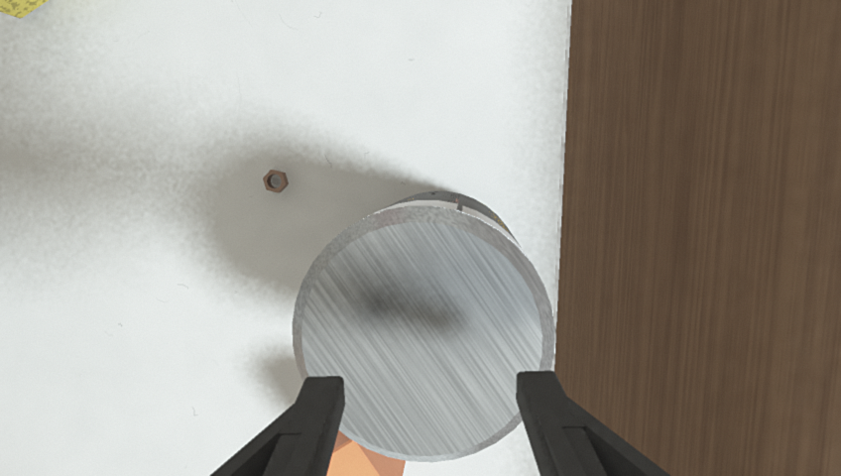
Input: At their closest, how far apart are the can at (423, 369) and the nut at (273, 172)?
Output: About 4.4 cm
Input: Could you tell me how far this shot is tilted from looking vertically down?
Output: About 9°
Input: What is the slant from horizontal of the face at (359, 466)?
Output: About 0°
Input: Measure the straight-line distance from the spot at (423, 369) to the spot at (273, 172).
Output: About 14.1 cm
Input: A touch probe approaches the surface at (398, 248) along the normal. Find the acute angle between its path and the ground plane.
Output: About 90°
